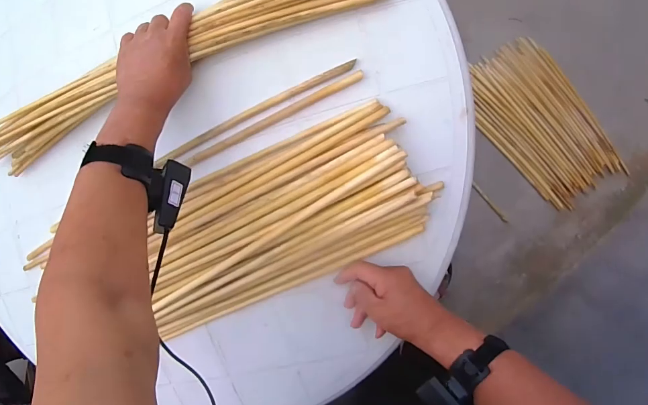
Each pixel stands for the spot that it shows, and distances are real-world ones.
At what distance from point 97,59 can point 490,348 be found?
0.590m

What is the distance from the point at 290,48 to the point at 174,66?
0.133 meters

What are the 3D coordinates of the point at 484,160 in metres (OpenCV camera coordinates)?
(0.500, -0.131, 1.220)

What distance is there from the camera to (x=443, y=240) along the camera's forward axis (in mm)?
483

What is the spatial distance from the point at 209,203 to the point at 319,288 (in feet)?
0.552

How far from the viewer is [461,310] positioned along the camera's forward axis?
4.374 ft

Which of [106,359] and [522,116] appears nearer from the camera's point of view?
[106,359]

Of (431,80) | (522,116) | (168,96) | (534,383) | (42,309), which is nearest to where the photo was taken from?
(42,309)

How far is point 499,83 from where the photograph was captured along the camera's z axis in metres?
1.122

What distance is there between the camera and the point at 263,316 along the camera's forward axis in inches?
20.23

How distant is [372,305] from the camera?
442 millimetres

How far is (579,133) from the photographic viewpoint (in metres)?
1.105

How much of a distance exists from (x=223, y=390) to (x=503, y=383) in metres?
0.386

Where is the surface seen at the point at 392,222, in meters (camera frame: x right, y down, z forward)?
(0.075, 0.021, 0.447)

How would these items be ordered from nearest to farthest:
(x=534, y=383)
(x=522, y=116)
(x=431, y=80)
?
(x=534, y=383), (x=431, y=80), (x=522, y=116)

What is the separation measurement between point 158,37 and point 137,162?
0.145 metres

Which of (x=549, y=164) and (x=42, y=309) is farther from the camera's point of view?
(x=549, y=164)

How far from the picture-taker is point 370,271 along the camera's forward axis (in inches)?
17.55

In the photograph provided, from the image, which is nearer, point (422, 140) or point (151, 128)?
point (151, 128)

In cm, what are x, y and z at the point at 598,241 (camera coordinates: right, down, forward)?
(95.0, 13.8, 119.6)

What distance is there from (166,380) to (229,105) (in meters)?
0.416

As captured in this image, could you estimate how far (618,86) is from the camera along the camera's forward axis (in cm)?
112.0

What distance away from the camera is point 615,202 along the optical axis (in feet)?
3.897
